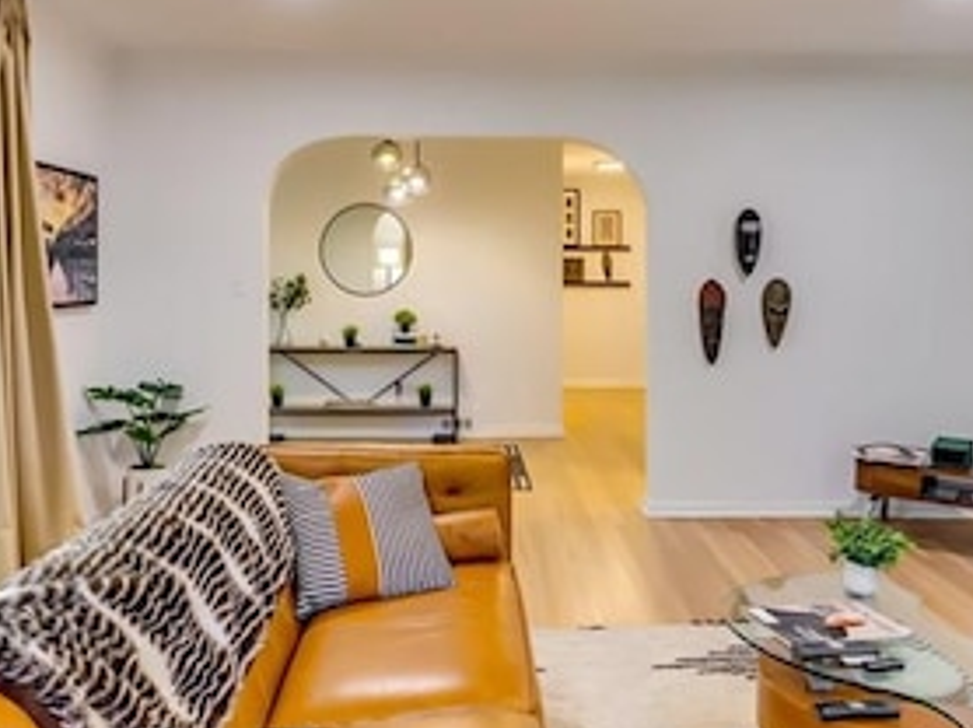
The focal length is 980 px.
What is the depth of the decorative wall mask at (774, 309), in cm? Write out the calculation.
Edges: (779, 276), (772, 350)
True span ≈ 41.3 cm
Span in the image = sqrt((779 - 772)^2 + (350 - 276)^2) = 74 px
Distance from the camera = focal length * true span / span in the image = 980 * 41.3 / 74 = 546.9 cm
